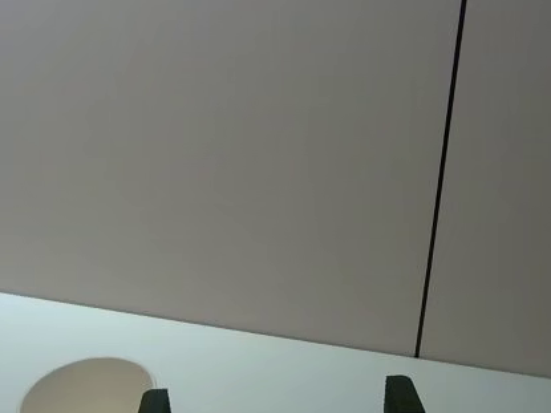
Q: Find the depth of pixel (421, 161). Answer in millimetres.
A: 486mm
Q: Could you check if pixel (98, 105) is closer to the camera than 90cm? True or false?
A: true
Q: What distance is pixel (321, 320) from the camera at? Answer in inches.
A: 22.8in
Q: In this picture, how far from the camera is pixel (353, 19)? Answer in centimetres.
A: 45.9cm
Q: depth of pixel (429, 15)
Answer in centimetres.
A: 44.2cm
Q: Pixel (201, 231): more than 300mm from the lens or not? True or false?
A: true
